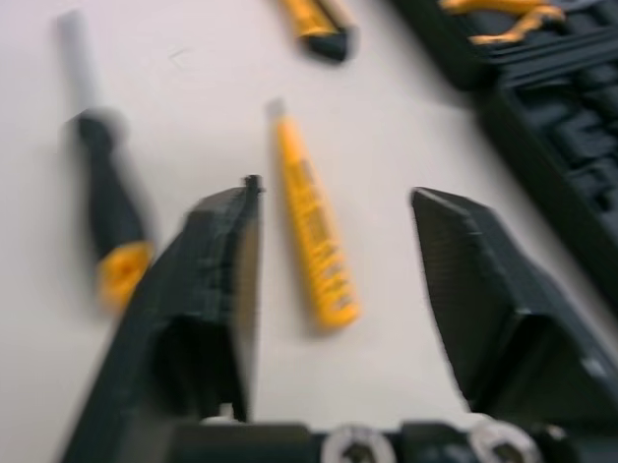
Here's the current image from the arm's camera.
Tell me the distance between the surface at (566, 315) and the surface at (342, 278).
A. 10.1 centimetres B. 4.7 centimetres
A
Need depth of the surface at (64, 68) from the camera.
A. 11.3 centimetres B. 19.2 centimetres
B
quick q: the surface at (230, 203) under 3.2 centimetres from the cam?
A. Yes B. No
B
